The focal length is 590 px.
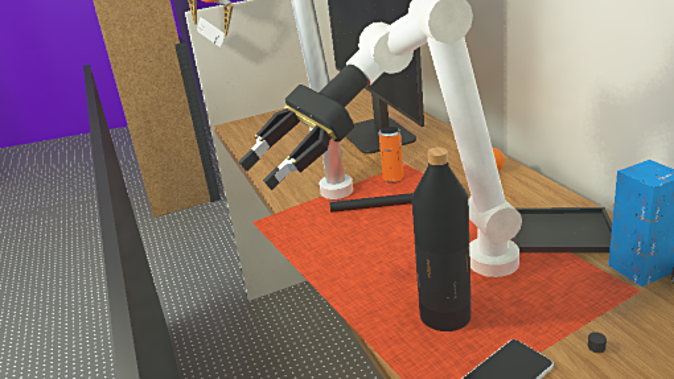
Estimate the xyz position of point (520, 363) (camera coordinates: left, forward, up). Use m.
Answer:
(-0.275, 0.915, -0.261)

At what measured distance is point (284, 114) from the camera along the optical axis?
98.8 centimetres

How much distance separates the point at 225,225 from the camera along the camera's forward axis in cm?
286.4

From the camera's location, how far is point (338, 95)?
0.956m

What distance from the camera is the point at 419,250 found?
954mm

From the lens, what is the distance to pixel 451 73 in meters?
0.926

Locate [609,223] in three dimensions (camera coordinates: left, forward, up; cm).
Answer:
(-54.6, 119.9, -6.7)

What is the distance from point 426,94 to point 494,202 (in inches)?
39.85

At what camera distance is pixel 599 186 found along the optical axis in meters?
1.380

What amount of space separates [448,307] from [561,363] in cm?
18.3

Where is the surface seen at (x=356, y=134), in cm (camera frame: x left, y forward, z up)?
(-5.7, 176.0, 16.7)

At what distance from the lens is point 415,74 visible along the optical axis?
138.5 centimetres

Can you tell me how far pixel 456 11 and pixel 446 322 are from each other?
1.644 ft

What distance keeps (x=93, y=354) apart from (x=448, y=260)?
1685 mm

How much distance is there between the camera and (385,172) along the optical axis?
1.474 meters

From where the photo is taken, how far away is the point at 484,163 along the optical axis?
3.318 feet
